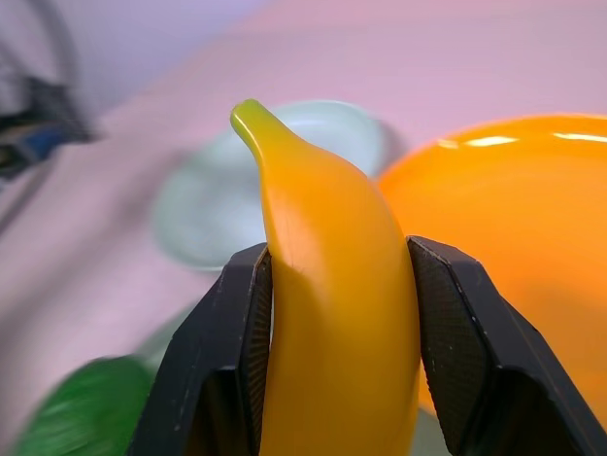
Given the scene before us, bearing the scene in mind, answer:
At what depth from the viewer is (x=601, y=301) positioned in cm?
16.7

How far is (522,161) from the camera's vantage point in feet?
0.768

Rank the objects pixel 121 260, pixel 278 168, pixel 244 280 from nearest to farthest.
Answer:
pixel 244 280 < pixel 278 168 < pixel 121 260

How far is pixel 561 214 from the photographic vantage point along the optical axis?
20.2 cm

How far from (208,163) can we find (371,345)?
0.992 feet

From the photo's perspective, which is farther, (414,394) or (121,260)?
(121,260)

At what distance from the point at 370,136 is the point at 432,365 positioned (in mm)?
230

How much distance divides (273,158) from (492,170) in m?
0.179

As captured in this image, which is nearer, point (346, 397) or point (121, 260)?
point (346, 397)

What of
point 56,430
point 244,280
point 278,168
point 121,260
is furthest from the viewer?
point 121,260

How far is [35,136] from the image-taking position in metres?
0.200

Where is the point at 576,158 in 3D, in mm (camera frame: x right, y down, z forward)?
(159, -40, 221)

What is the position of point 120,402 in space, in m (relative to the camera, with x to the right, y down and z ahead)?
(-0.081, 0.077, 0.167)

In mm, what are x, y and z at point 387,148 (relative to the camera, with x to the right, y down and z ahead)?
(64, -61, 292)

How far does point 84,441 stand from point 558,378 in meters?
0.174

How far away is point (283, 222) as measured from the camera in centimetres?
9.8

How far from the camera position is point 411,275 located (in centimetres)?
9.7

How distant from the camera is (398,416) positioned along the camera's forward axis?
0.271 feet

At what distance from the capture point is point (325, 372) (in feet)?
0.268

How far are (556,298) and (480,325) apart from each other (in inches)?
5.53

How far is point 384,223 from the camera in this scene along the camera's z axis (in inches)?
3.98

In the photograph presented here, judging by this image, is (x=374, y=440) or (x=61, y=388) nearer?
(x=374, y=440)

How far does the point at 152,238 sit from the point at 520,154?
0.280m
